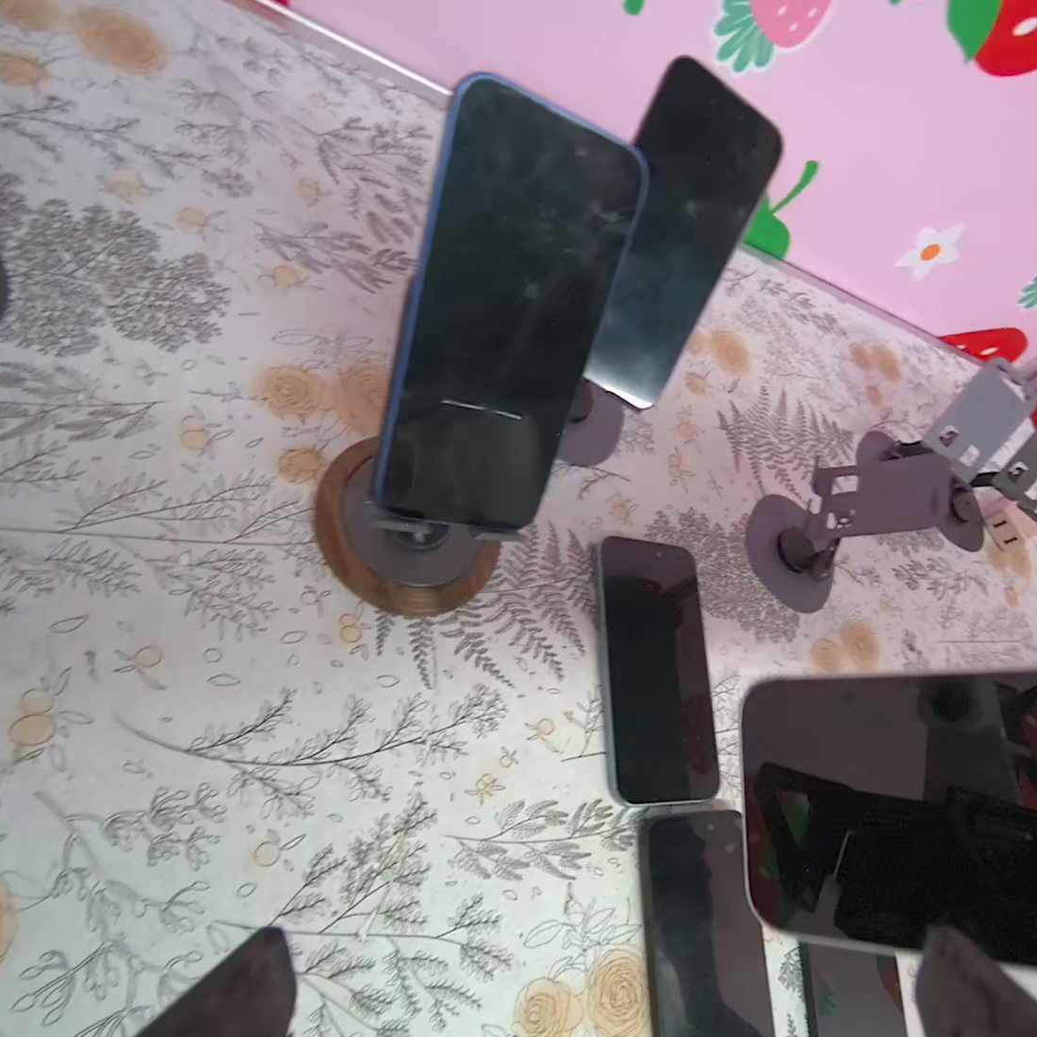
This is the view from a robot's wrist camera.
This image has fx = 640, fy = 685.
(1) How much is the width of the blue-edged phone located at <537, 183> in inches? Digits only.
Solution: 3
